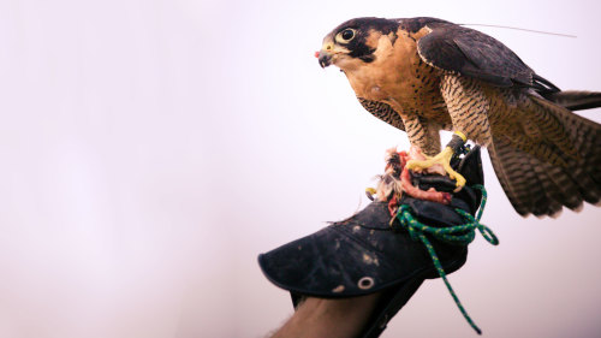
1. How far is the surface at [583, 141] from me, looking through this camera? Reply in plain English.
Seen from the camera, the surface at [583, 141] lies at a depth of 49.2 cm.
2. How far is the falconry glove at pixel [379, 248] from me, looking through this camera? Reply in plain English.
Seen from the camera, the falconry glove at pixel [379, 248] lies at a depth of 36.0 cm.
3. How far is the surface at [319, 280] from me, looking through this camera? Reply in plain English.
Seen from the camera, the surface at [319, 280] lies at a depth of 32.9 cm.
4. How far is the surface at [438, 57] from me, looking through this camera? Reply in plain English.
Seen from the camera, the surface at [438, 57] lies at a depth of 46.1 cm.
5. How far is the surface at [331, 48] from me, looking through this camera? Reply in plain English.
Seen from the camera, the surface at [331, 48] lies at a depth of 50.2 cm.
